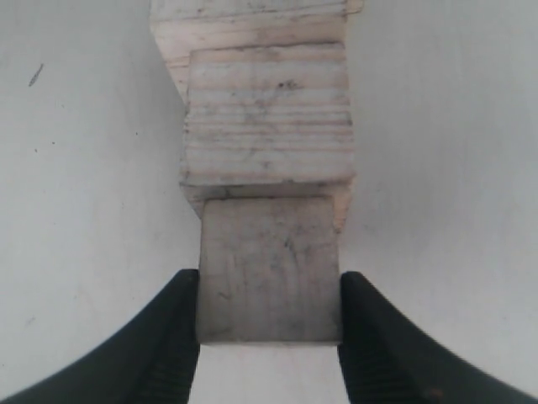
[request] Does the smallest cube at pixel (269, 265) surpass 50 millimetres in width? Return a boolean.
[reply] false
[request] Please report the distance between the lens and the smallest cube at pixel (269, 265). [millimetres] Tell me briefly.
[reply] That's 115 millimetres.
